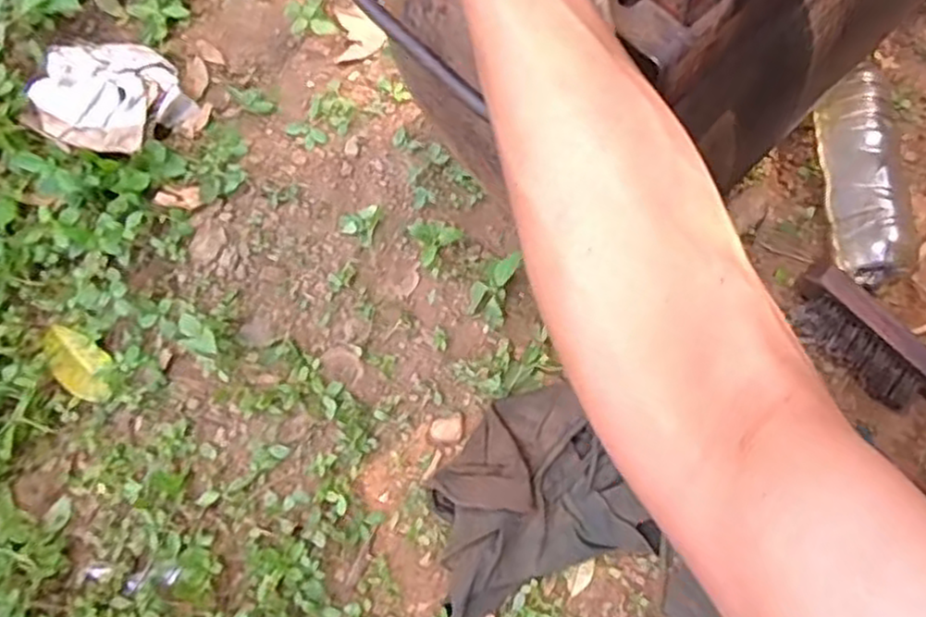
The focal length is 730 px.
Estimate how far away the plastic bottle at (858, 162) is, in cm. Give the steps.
Edge pixels: (849, 73), (881, 287)
Physical span ≈ 18.0 cm
Apparent span = √((881 − 849)² + (287 − 73)²) = 216 px
Depth = focal length × physical span / apparent span = 730 × 18.0 / 216 = 60.8 cm
